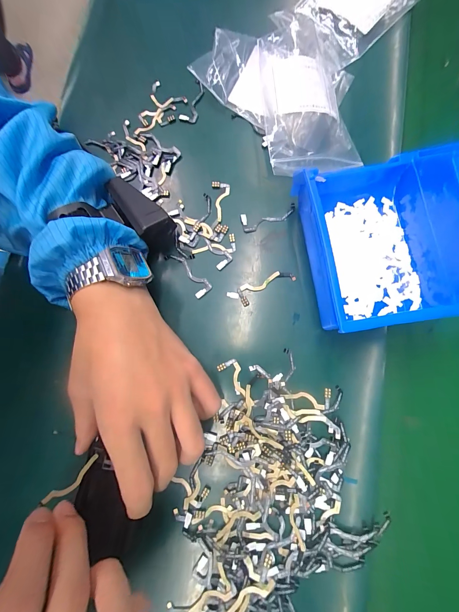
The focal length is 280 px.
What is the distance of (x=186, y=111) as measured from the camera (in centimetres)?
29.1

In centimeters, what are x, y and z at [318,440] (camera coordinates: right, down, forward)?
(7.2, 10.8, 22.2)

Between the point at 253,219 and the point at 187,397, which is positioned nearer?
the point at 187,397

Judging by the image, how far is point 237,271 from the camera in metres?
0.26

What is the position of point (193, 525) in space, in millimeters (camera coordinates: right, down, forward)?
(-29, 175, 220)

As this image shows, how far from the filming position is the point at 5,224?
8.82 inches

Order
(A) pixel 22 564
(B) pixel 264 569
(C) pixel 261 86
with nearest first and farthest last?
(A) pixel 22 564
(B) pixel 264 569
(C) pixel 261 86

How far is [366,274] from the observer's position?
0.24 metres

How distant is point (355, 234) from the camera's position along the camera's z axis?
0.826 ft

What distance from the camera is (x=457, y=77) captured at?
0.30 metres

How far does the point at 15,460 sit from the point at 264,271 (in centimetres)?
27.4

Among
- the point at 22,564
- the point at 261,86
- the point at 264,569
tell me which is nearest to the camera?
the point at 22,564

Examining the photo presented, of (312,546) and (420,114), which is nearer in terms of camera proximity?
(312,546)

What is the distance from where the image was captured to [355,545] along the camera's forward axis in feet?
0.67

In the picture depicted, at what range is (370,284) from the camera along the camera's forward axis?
0.24 m

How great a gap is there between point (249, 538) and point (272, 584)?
31 mm

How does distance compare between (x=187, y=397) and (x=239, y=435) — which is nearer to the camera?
(x=187, y=397)

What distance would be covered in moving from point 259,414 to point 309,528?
3.55 inches

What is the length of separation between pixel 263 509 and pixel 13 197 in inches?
12.05

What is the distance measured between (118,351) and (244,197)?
18.4 cm

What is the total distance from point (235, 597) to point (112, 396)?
0.18 meters

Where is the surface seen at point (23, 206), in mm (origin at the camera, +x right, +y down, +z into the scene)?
(-154, -75, 206)

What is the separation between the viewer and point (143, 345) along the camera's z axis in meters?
0.20
